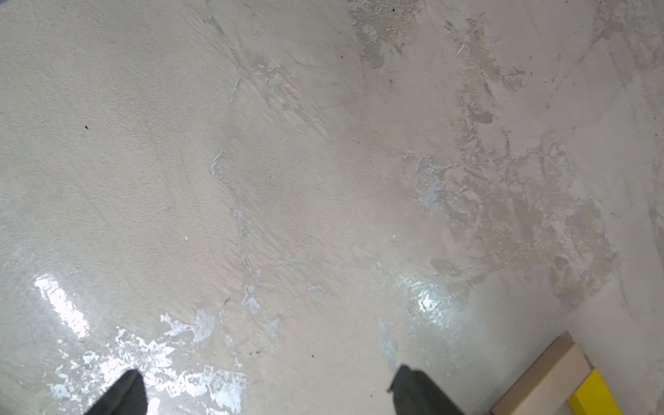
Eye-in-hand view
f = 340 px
Question: Quick sanity check: the spot at <496, 168> more than 50 cm out from the camera? (Y/N)
Answer: N

Question: How much distance lies between the spot at <371, 188> and the spot at <589, 83>, point to point?
Answer: ~23.9 cm

Question: Where along the depth axis is the spot at <10, 352>, counting from the camera?
Answer: ~17.7 cm

